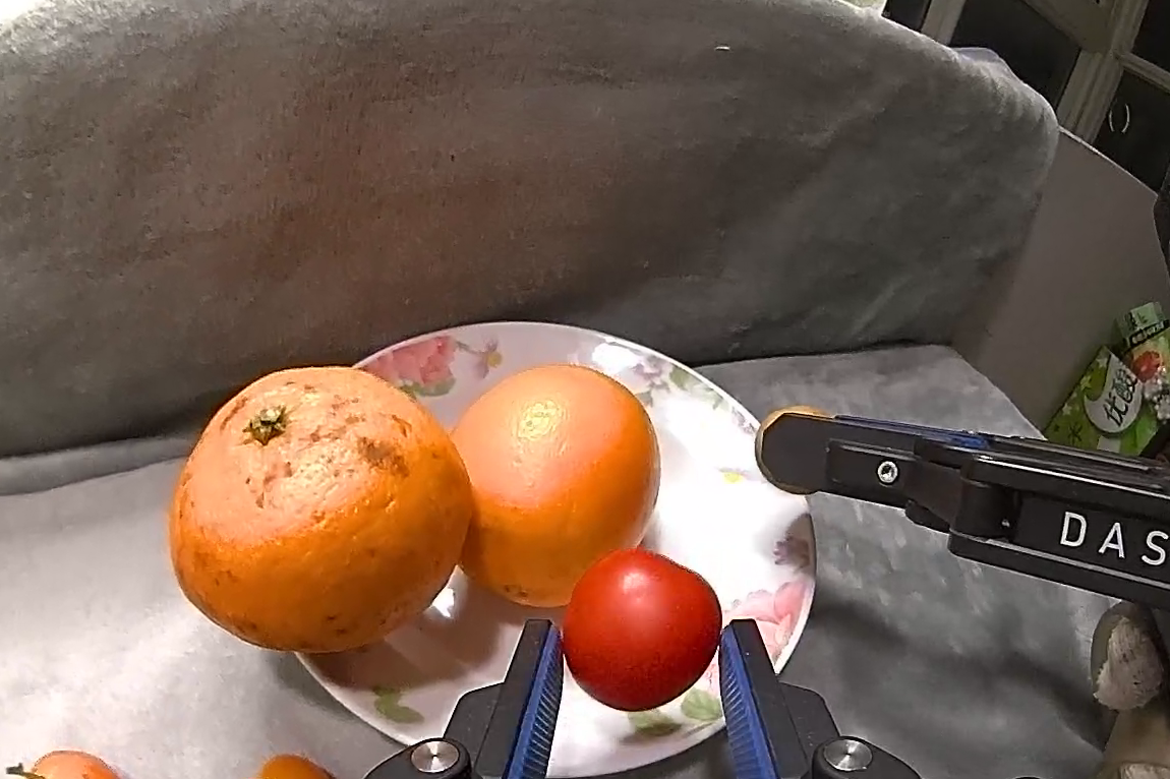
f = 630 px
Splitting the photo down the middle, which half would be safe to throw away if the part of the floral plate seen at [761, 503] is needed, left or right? left
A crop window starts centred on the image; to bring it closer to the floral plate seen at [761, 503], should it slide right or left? right
